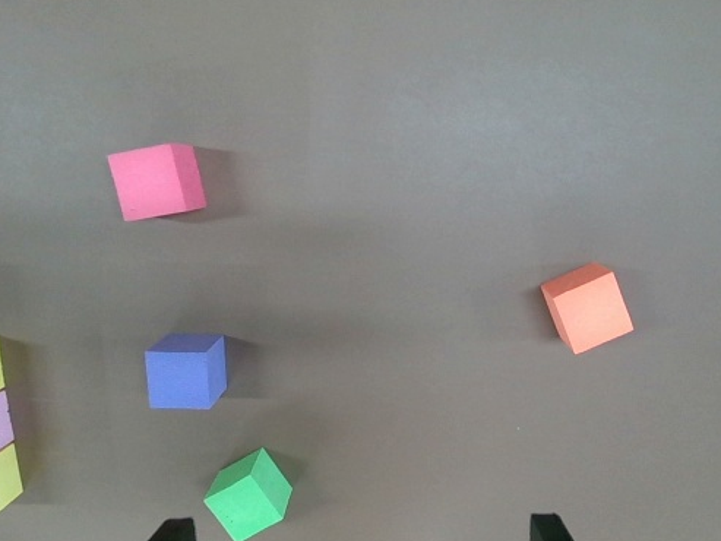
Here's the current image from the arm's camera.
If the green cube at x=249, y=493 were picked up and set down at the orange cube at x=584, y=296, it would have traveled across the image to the right.
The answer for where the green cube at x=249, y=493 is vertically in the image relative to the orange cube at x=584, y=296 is down.
